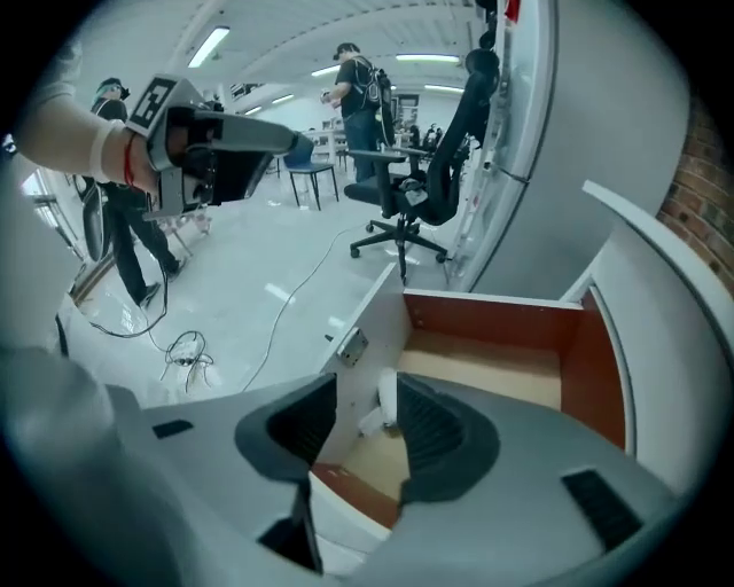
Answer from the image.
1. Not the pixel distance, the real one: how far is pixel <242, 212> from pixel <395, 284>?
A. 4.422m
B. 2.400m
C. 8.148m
B. 2.400m
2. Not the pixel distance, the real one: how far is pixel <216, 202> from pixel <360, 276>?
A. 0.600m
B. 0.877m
B. 0.877m
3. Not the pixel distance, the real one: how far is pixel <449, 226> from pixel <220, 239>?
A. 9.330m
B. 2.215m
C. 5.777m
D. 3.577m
B. 2.215m
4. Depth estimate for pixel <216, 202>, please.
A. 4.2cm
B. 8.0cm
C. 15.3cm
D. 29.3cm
C. 15.3cm
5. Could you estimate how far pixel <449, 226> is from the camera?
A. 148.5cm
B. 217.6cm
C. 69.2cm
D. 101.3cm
A. 148.5cm
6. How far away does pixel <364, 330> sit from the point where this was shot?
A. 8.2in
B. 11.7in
A. 8.2in
